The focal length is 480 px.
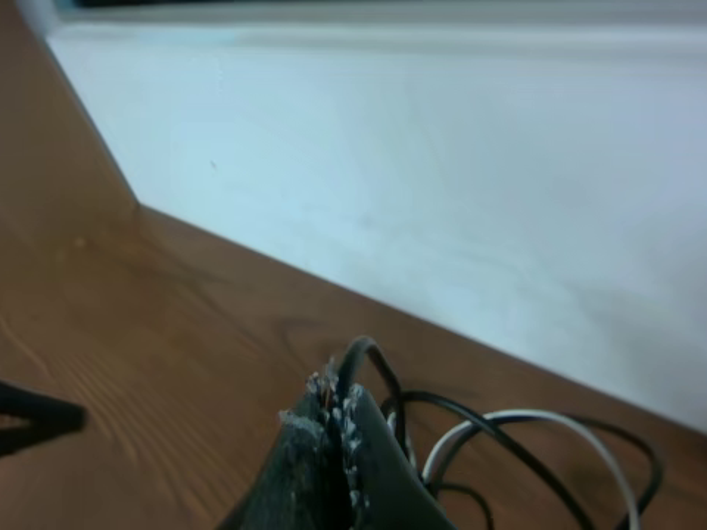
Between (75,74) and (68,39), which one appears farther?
(75,74)

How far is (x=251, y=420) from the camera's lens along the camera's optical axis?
57.4 centimetres

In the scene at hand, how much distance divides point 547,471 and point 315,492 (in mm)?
487

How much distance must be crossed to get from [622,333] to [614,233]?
11.6 cm

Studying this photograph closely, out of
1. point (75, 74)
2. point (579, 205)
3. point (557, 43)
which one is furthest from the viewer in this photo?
point (75, 74)

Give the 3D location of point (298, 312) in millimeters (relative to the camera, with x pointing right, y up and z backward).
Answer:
(-81, -69, -691)

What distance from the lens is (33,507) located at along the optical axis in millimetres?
535

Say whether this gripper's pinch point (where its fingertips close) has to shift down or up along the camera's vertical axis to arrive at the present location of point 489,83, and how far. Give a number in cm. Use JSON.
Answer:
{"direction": "up", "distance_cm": 17.5}

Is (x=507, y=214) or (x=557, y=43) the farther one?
(x=507, y=214)

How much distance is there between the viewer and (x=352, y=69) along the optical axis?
1.462ft

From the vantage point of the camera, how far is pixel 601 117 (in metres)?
0.345

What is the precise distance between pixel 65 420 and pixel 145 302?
0.545m

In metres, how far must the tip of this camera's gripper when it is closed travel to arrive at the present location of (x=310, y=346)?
0.555

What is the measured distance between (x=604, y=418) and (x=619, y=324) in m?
0.117

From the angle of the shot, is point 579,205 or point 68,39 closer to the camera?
point 579,205

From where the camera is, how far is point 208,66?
1.862ft

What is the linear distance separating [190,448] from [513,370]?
1.284ft

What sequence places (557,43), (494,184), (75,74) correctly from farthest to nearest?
(75,74) → (494,184) → (557,43)

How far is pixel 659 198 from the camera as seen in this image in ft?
1.176

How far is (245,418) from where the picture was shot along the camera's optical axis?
578mm

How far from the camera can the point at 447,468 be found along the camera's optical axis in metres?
0.495

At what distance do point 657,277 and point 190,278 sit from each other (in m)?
0.650

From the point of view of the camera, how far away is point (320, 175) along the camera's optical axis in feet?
1.890

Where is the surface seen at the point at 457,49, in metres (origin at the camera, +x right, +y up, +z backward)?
(0.080, 0.168, -0.376)

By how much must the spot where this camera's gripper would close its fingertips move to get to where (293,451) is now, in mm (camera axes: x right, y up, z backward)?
(-3, 5, 21)

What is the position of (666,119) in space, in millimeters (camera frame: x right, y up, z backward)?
(204, 95, -323)

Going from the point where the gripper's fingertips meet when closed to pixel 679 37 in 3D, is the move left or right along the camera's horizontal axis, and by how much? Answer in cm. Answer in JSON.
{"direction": "right", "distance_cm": 20.0}
